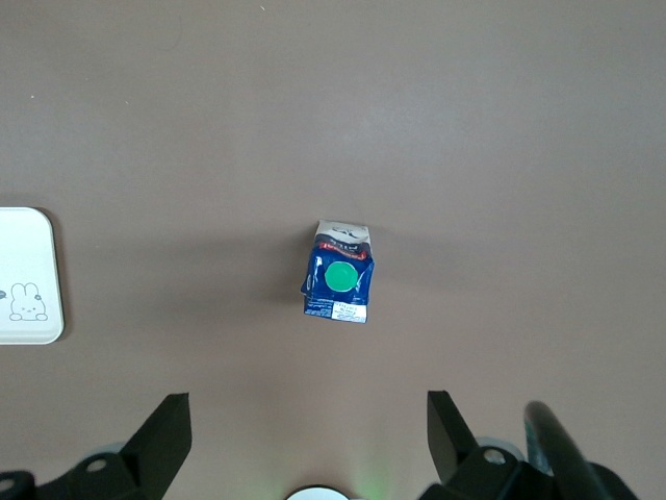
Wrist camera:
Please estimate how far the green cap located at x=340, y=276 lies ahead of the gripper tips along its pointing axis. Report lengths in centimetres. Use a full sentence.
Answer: In the pointing direction, the distance still to close between the jaws and the green cap located at x=340, y=276 is 26.7 cm.
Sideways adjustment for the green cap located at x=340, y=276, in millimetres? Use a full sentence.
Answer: Lining my fingers up with the green cap located at x=340, y=276 takes a sideways move of 19 mm to the right.
